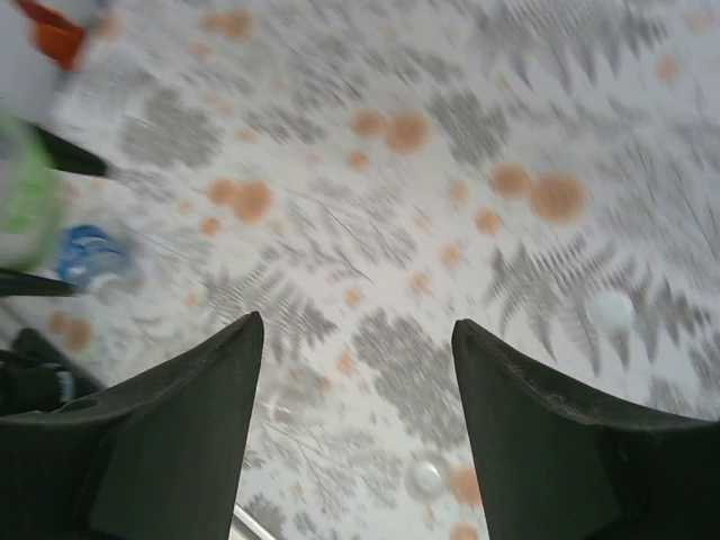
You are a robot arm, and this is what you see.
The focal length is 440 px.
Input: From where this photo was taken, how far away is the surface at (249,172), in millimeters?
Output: 468
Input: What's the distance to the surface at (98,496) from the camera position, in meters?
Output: 0.06
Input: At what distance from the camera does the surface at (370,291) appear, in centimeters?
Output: 40
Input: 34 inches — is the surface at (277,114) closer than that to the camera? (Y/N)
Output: Y
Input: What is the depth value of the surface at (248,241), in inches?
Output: 18
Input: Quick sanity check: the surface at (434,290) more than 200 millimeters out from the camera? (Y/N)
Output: Y
